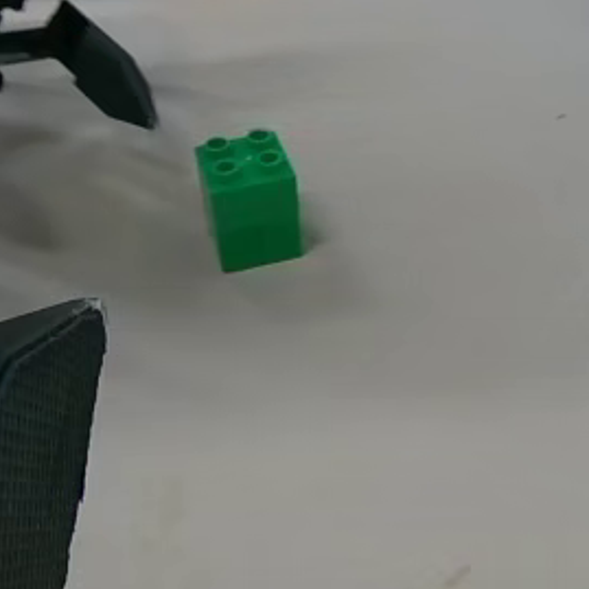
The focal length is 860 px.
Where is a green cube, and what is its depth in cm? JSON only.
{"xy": [246, 171], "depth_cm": 31.4}
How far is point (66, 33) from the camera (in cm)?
38.4
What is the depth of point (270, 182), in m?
0.31
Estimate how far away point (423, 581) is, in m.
0.23
